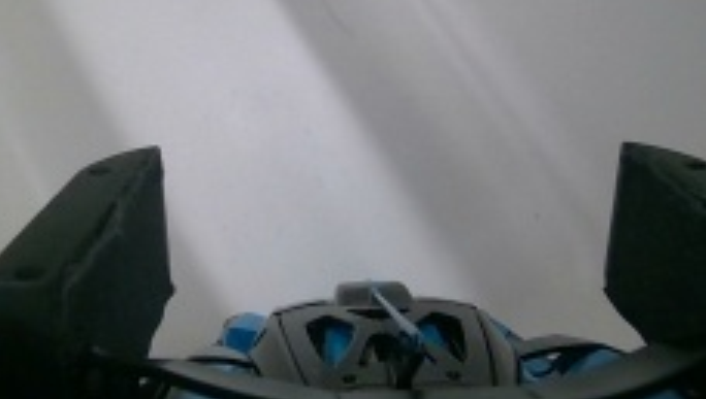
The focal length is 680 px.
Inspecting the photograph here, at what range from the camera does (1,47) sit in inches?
8.93

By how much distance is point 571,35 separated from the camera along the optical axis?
257 mm

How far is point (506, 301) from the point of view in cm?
23.0

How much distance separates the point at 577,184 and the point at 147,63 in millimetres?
159

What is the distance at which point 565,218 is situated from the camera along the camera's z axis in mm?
240

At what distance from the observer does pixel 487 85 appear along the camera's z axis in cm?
24.7

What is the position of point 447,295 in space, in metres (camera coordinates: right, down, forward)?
(0.031, 0.031, 0.228)

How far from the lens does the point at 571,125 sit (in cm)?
24.8

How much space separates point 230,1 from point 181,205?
7.9 cm

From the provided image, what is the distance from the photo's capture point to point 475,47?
24.9 centimetres

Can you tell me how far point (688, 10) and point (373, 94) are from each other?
136 millimetres

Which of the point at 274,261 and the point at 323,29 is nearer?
the point at 274,261

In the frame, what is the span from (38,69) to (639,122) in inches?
8.58

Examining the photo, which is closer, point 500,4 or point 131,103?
point 131,103

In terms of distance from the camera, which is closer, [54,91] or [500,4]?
[54,91]

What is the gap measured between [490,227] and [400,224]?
3.2cm

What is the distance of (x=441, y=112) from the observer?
242 millimetres

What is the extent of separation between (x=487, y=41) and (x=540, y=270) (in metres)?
0.09

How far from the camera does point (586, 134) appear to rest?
0.815 feet

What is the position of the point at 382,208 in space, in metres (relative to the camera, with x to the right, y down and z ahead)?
(0.010, 0.003, 0.232)

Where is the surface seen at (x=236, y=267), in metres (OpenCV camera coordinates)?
(-0.038, 0.022, 0.220)
